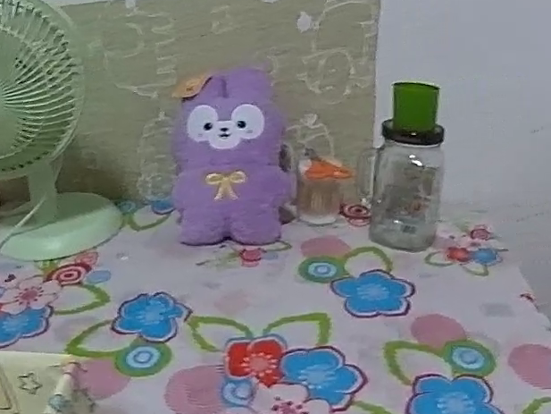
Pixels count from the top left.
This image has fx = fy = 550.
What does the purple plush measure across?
approx. 0.124 metres
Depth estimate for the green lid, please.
approx. 0.553 metres
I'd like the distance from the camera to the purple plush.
approx. 0.617 metres
